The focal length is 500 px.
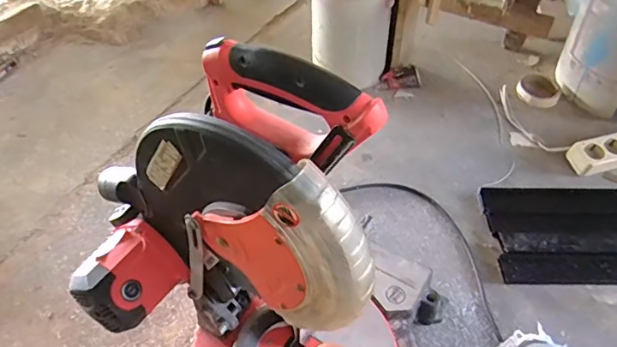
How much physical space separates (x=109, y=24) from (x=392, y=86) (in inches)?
28.09

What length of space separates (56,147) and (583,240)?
98.5 centimetres

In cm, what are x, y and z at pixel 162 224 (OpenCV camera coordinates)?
(-16.9, 5.9, 57.6)

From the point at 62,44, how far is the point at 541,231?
1157 mm

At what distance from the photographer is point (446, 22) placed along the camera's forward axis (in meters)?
1.213

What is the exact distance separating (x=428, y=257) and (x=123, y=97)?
736mm

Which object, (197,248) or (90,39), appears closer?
(197,248)

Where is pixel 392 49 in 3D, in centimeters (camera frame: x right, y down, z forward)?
(19.0, -28.0, 111.4)

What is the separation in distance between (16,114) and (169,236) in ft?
2.275

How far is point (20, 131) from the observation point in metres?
1.024

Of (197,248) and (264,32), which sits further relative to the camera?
(264,32)

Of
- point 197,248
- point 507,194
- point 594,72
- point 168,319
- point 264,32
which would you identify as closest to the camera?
point 197,248

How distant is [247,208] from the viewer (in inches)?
17.46

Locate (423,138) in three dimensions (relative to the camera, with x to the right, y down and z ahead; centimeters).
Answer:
(23.6, -7.3, 102.4)

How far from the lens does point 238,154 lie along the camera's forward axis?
40.4 cm

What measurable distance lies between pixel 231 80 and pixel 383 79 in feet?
2.343

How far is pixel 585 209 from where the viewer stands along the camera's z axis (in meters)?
0.873

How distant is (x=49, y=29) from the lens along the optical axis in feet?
4.006

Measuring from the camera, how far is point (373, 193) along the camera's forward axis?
0.935m

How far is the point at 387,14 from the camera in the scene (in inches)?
40.71

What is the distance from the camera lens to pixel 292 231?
1.324ft

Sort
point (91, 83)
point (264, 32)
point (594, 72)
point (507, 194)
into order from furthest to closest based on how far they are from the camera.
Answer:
1. point (264, 32)
2. point (91, 83)
3. point (594, 72)
4. point (507, 194)

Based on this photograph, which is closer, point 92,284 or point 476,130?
point 92,284
